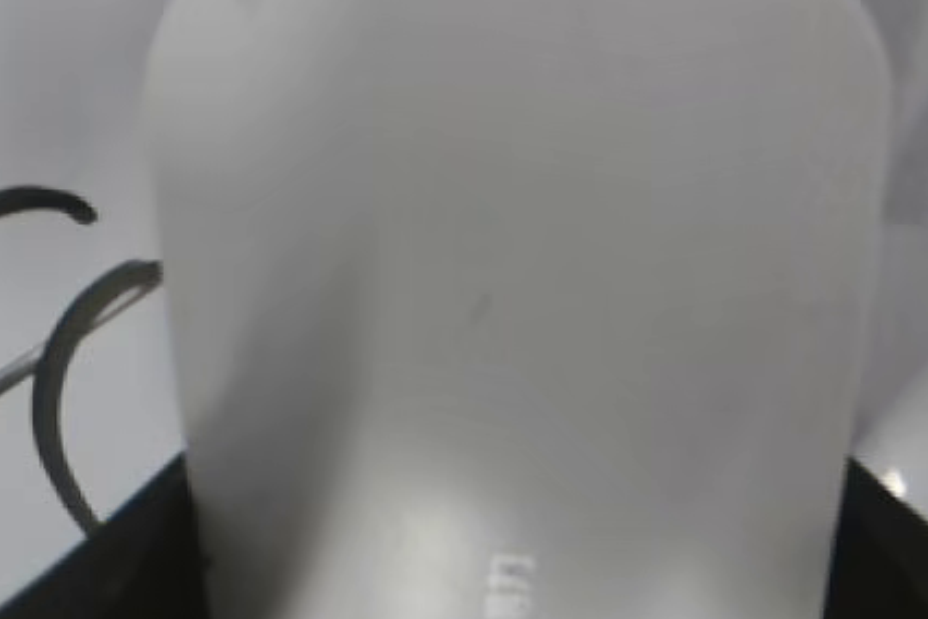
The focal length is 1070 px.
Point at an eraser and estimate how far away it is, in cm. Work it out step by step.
Pixel: (513, 352)
Opposite edges: (179, 384), (857, 384)
Size in pixels = 857 - 179 = 678 px
Physical size ≈ 6.3 cm
Distance = focal length × physical size / size in pixels = 1070 × 6.3 / 678 = 9.9 cm
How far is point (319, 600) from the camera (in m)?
0.11
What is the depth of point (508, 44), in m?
0.09
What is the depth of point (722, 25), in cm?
8.8
